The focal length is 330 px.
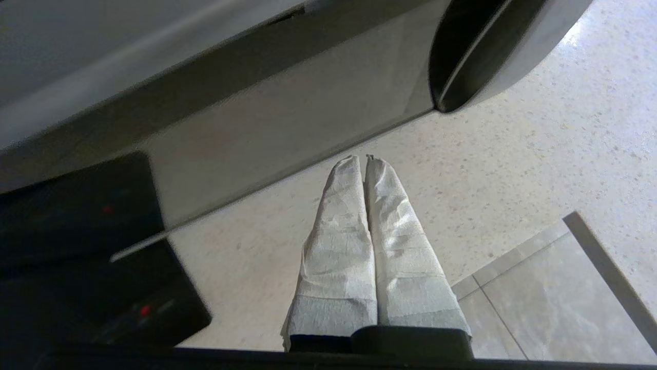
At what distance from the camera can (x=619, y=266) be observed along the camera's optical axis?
13.10 inches

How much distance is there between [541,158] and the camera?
33.0 centimetres

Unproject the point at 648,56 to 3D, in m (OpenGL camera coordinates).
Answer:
(0.325, 0.131, -0.329)

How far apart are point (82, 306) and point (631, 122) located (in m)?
0.608

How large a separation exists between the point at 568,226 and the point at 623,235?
0.056 meters

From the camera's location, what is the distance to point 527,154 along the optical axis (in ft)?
1.083

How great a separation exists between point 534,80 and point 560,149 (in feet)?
0.249

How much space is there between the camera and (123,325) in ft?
1.134

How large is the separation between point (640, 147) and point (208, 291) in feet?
1.562

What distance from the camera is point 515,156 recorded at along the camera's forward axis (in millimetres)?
330

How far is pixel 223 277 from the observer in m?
0.346

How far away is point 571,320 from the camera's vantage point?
332 millimetres

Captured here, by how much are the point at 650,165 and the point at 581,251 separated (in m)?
0.114

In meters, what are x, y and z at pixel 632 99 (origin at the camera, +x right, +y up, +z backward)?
(0.312, 0.088, -0.331)

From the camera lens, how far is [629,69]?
33.0cm

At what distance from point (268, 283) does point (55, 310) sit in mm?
232

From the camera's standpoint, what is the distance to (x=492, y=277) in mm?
330

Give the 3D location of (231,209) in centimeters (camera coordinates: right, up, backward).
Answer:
(-10.5, -2.5, -34.9)
